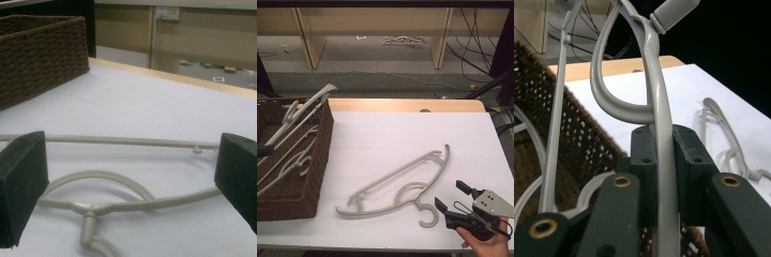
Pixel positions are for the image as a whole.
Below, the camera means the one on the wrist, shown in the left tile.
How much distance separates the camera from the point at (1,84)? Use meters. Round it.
0.39

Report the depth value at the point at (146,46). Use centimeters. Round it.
177

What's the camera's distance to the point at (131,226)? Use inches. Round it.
9

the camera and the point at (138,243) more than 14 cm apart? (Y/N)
Y.

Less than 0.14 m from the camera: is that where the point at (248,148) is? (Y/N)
Y.

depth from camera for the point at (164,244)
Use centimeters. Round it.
20

